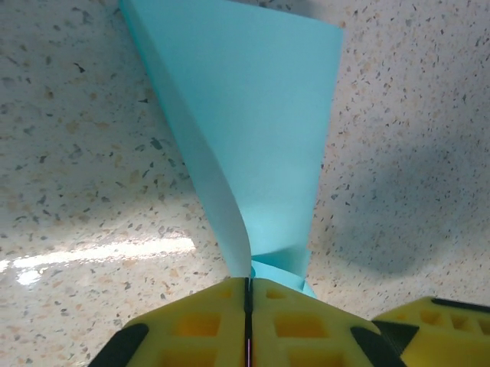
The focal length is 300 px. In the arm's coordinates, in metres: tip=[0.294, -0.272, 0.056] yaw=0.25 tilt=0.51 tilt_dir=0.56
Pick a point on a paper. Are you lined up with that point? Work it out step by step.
Paper: pixel (242, 74)
Where the gripper would land: (200, 231)
Gap right in the picture ≈ 0.020 m
Gap up in the picture ≈ 0.066 m
Picture right, in the arm's axes = (cos(yaw), sin(yaw)) = (cos(0.25), sin(0.25)) = (0.969, 0.247)
Picture up, in the arm's axes = (-sin(yaw), cos(yaw)) = (-0.247, 0.969)
Move = gap right × picture right + gap up × picture up = 0.020 × (0.969, 0.247) + 0.066 × (-0.247, 0.969) = (0.003, 0.069) m
Goal = tip + move = (0.294, -0.272) + (0.003, 0.069) = (0.297, -0.203) m
Length of the move = √(0.003² + 0.069²) = 0.069 m
Lined up (within 0.02 m)? 0.069 ≥ 0.02, so no
